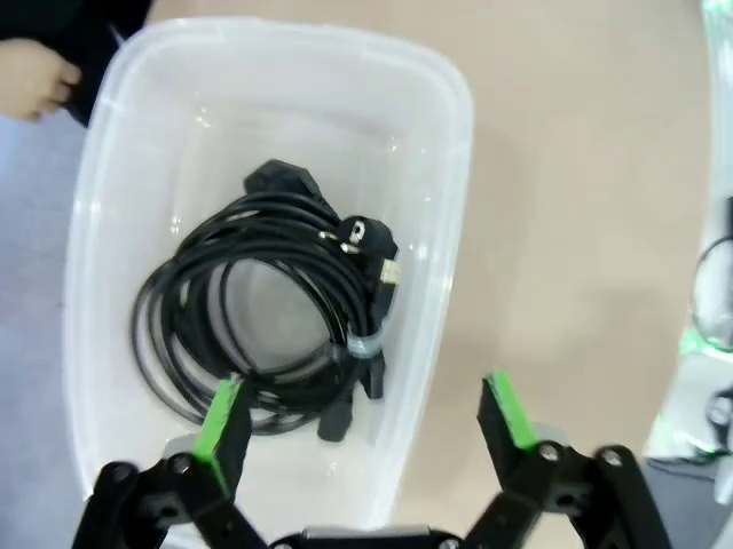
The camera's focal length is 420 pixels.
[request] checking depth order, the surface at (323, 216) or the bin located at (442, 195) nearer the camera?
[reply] That's the bin located at (442, 195).
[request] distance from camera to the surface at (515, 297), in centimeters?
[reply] Approximately 33.8 centimeters.
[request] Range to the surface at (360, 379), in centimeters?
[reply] It's about 25.2 centimeters away.
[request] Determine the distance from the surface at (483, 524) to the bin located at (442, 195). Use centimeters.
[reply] Around 17.0 centimeters, point to point.
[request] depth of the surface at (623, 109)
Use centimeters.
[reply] The surface at (623, 109) sits about 32.5 centimeters away.
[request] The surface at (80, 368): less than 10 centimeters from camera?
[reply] No.
